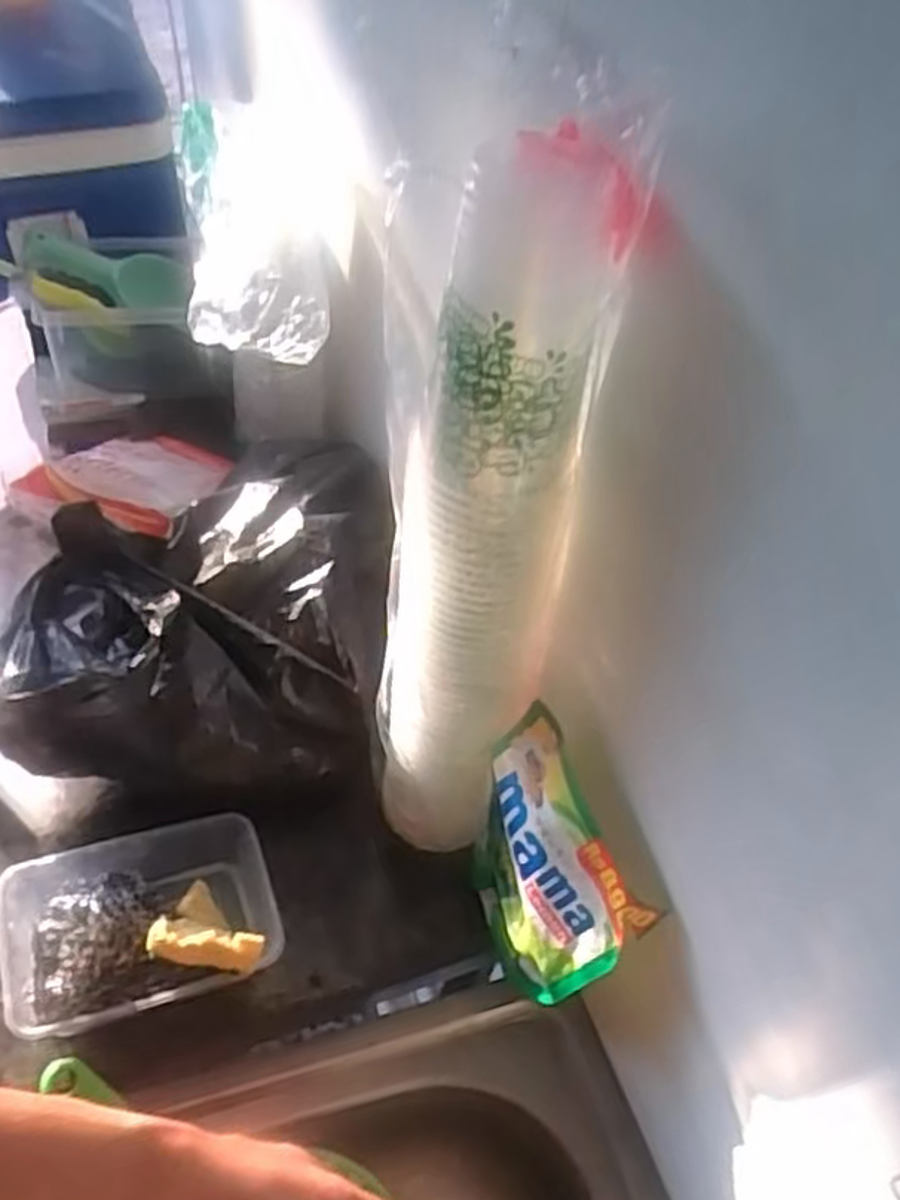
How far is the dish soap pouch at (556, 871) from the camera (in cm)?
62.7
